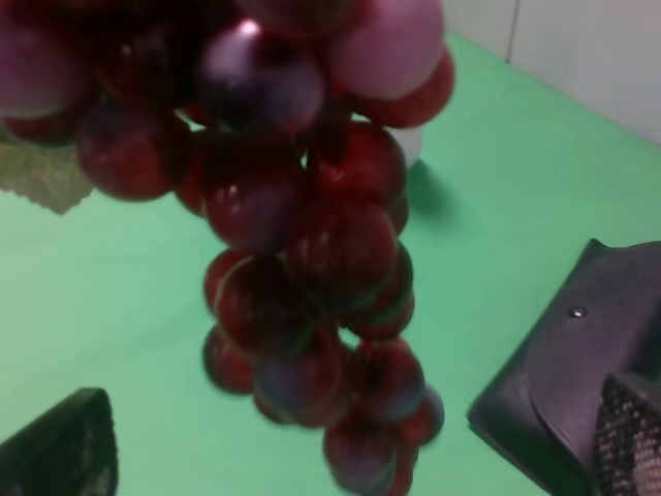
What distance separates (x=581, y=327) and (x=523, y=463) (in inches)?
3.31

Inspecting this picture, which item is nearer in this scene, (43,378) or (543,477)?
(543,477)

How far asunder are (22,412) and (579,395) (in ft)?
1.02

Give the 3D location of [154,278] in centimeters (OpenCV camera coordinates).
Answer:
(-12.1, 2.0, 43.0)

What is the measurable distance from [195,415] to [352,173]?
28.9cm

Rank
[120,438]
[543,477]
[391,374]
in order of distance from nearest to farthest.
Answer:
[391,374], [543,477], [120,438]

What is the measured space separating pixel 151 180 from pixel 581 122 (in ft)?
1.60

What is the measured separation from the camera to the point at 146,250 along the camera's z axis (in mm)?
446

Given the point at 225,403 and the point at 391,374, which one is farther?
the point at 225,403

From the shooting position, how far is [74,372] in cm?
38.4

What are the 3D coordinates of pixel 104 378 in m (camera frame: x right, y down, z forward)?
(-0.137, 0.078, 0.381)

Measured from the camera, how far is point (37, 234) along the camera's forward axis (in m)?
0.46

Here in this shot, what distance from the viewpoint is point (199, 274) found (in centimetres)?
43.1

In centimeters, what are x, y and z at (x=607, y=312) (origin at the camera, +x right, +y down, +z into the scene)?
(15.6, 3.6, 36.0)

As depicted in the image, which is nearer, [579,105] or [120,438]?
[120,438]

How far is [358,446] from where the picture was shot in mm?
133

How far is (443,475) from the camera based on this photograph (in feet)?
1.10

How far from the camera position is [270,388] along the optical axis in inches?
4.67

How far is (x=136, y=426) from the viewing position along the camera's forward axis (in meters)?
0.36

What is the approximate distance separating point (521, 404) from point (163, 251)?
25.8cm

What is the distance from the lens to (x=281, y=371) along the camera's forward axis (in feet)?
0.38

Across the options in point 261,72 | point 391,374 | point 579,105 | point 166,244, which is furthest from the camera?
point 579,105

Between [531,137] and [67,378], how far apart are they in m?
0.39
